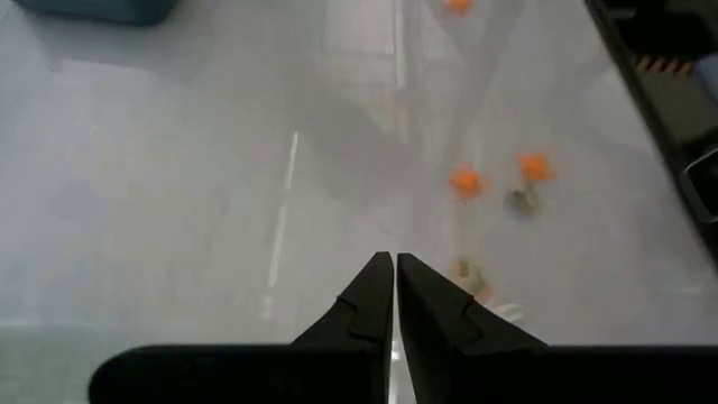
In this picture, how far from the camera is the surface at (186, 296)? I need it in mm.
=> It's 201 mm away.
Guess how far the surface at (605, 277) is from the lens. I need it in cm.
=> Its depth is about 21.9 cm.
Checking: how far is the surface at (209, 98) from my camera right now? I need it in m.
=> It's about 0.275 m away.
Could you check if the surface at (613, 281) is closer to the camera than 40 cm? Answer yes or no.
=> Yes.
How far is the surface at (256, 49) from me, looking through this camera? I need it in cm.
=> Maybe 30.4 cm.
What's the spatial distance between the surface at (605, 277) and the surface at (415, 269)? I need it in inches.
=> Close to 7.4 in.
